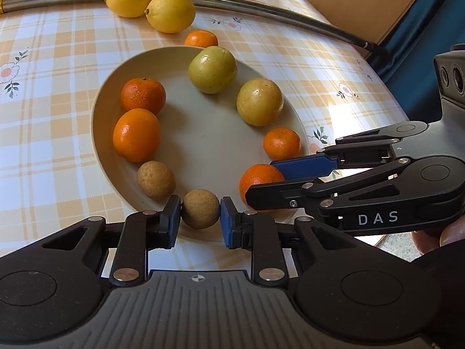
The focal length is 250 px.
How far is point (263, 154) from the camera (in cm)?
23.2
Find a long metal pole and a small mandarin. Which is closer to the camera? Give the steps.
Long metal pole: pixel (269, 9), depth ≈ 39.3 cm
Small mandarin: pixel (201, 39), depth ≈ 26.1 cm
Comparison: 26.1 < 39.3
Answer: small mandarin
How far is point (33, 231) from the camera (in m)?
0.140
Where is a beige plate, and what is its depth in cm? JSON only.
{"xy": [97, 124], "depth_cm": 17.1}
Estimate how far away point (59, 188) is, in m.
0.164
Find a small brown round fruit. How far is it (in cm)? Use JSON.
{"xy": [201, 207], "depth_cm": 13.8}
